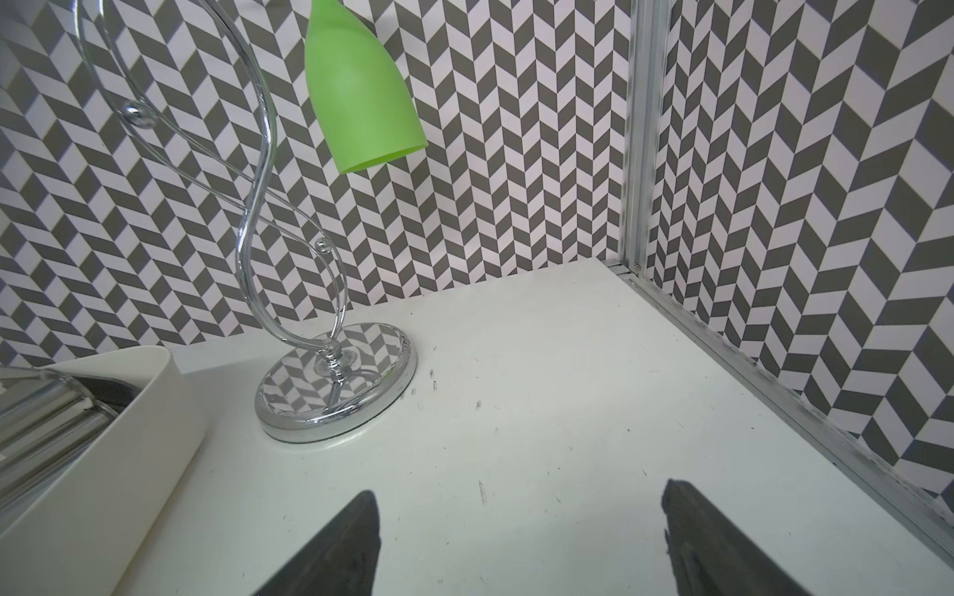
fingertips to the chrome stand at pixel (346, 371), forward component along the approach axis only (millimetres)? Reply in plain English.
To be level with the chrome stand at pixel (346, 371), the gripper must still advance 199 millimetres.
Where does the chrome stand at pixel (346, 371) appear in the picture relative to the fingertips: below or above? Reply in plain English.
In the picture, the chrome stand at pixel (346, 371) is above the fingertips.
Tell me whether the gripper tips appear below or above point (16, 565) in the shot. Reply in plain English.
The gripper tips appear above point (16, 565) in the shot.
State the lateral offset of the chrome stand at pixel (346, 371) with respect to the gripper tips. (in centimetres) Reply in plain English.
The lateral move that lines the hand up with the chrome stand at pixel (346, 371) is 14.5 centimetres to the left.
